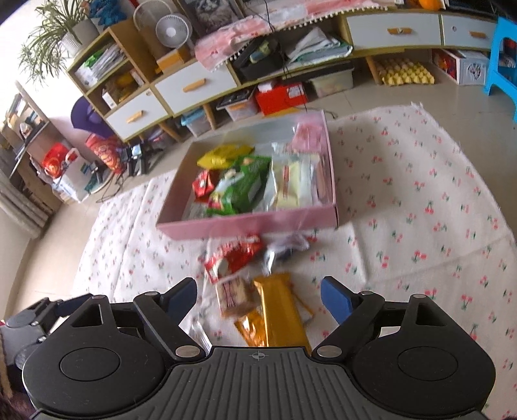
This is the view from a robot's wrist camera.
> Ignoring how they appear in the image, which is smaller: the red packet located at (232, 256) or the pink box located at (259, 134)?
The red packet
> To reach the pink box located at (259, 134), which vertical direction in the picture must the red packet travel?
Up
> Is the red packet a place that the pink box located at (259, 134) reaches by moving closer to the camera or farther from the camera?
Closer
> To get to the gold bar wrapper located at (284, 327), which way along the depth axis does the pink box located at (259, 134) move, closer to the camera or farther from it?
Closer
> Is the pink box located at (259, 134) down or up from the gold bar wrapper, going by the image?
Up
